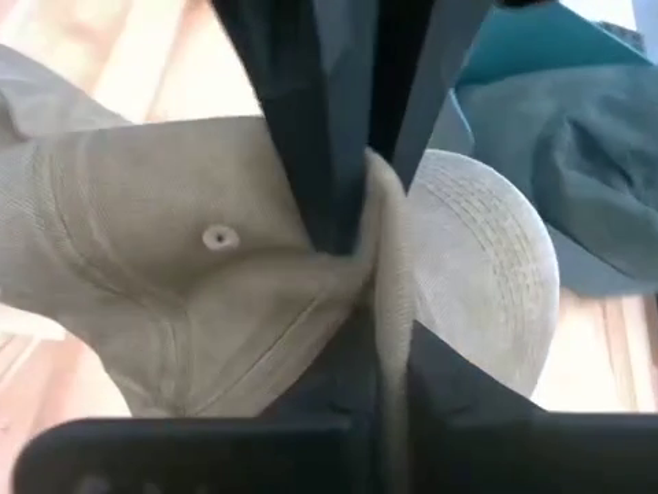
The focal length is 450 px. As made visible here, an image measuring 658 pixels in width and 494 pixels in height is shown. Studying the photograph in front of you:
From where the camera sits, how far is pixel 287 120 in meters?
0.094

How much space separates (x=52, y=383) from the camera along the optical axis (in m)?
0.307

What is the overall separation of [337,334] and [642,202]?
0.341m

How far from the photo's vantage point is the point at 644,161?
0.325 m

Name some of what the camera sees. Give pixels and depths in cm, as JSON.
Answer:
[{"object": "brim", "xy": [491, 235], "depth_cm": 14.8}]

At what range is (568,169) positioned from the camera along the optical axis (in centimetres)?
32.9

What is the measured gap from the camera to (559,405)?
38.0 centimetres

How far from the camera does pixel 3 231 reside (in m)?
0.114

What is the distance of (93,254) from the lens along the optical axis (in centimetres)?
11.7

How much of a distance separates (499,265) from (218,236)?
91 mm

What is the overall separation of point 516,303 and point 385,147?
0.080 m

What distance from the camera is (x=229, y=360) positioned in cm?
12.5

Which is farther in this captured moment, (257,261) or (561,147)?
(561,147)

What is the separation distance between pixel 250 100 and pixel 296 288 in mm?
349

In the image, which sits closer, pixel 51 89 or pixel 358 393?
pixel 358 393

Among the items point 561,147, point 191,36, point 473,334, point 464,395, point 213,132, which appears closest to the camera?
point 464,395

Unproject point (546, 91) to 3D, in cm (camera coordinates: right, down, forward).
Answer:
(18.0, -12.9, 36.3)

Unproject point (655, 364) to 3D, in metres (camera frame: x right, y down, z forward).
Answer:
(0.314, 0.113, 0.416)
